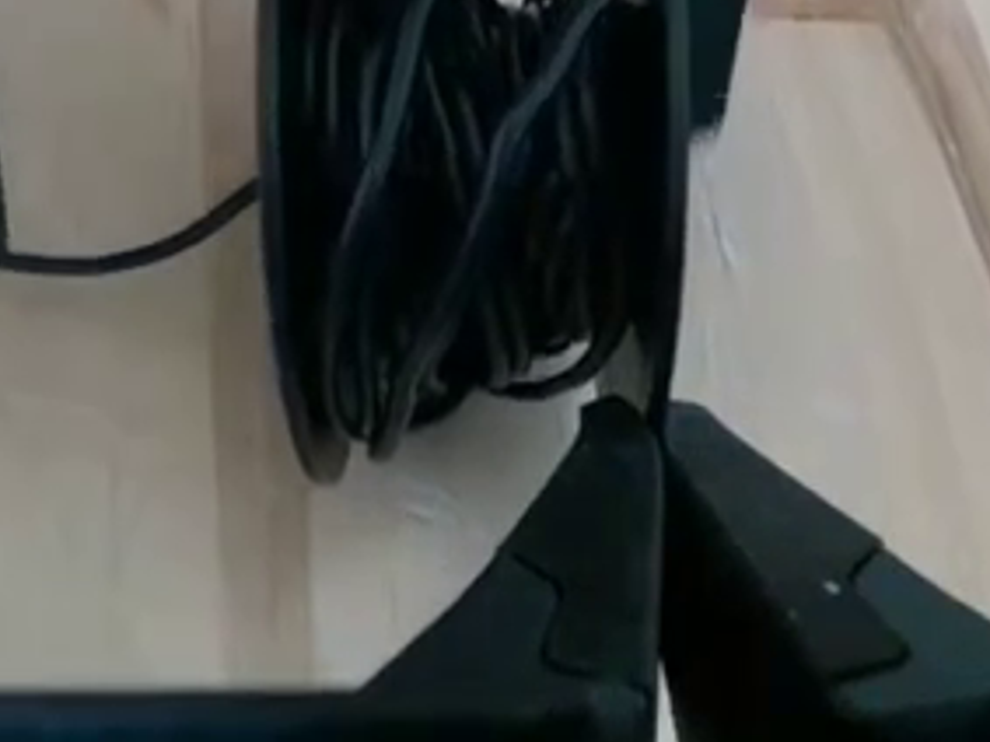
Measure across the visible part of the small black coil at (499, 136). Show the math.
Real span ≈ 3.3 cm
Endpoints: (281, 136), (631, 136)
Span in pixels = 631 - 281 = 350 px
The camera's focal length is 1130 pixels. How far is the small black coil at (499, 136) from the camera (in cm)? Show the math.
Distance from the camera = focal length · real span / span in pixels = 1130 · 3.3 / 350 = 10.7 cm
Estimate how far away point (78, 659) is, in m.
0.12
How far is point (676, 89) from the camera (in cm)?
10.3
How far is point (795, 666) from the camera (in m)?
0.06
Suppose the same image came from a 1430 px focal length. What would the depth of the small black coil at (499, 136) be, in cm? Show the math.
Distance from the camera = focal length · real span / span in pixels = 1430 · 3.3 / 350 = 13.5 cm
